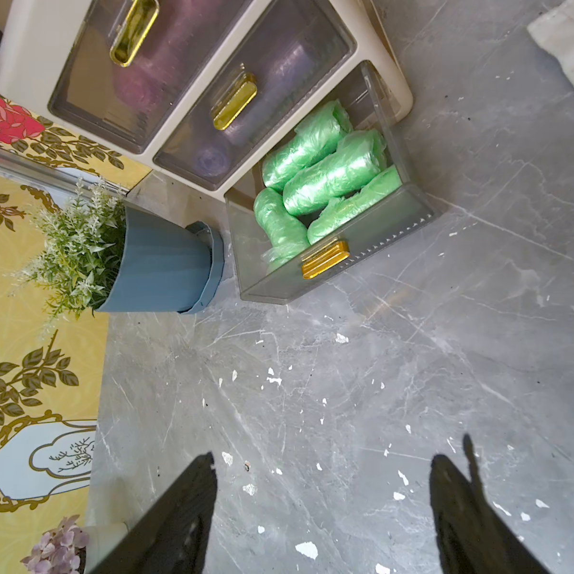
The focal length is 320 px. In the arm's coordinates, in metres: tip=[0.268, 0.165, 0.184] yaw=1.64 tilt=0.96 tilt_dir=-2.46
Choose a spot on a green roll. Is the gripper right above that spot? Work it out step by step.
Green roll: at (325, 126)
Where the gripper would land: (478, 423)
Gap right in the picture ≈ -0.087 m
Gap up in the picture ≈ 0.240 m
Picture right, in the arm's axes = (cos(yaw), sin(yaw)) = (cos(1.64), sin(1.64)) = (-0.069, 0.998)
Picture up, in the arm's axes = (-sin(yaw), cos(yaw)) = (-0.998, -0.069)
Move = gap right × picture right + gap up × picture up = -0.087 × (-0.069, 0.998) + 0.240 × (-0.998, -0.069) = (-0.234, -0.103) m
Target = tip + move = (0.268, 0.165) + (-0.234, -0.103) = (0.034, 0.062) m
Length of the move = √((-0.234)² + (-0.103)²) = 0.256 m
Lined up (within 0.02 m)? 0.256 ≥ 0.02, so no
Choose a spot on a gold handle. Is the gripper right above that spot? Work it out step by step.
Gold handle: at (334, 254)
Where the gripper would land: (478, 423)
Gap right in the picture ≈ -0.080 m
Gap up in the picture ≈ 0.121 m
Picture right, in the arm's axes = (cos(yaw), sin(yaw)) = (cos(1.64), sin(1.64)) = (-0.069, 0.998)
Picture up, in the arm's axes = (-sin(yaw), cos(yaw)) = (-0.998, -0.069)
Move = gap right × picture right + gap up × picture up = -0.080 × (-0.069, 0.998) + 0.121 × (-0.998, -0.069) = (-0.115, -0.088) m
Target = tip + move = (0.268, 0.165) + (-0.115, -0.088) = (0.153, 0.077) m
Length of the move = √((-0.115)² + (-0.088)²) = 0.145 m
Lined up (within 0.02 m)? 0.145 ≥ 0.02, so no
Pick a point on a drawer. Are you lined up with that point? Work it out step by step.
Drawer: at (299, 42)
Where the gripper would land: (478, 423)
Gap right in the picture ≈ -0.055 m
Gap up in the picture ≈ 0.240 m
Picture right, in the arm's axes = (cos(yaw), sin(yaw)) = (cos(1.64), sin(1.64)) = (-0.069, 0.998)
Picture up, in the arm's axes = (-sin(yaw), cos(yaw)) = (-0.998, -0.069)
Move = gap right × picture right + gap up × picture up = -0.055 × (-0.069, 0.998) + 0.240 × (-0.998, -0.069) = (-0.236, -0.071) m
Target = tip + move = (0.268, 0.165) + (-0.236, -0.071) = (0.032, 0.094) m
Length of the move = √((-0.236)² + (-0.071)²) = 0.246 m
Lined up (within 0.02 m)? 0.246 ≥ 0.02, so no
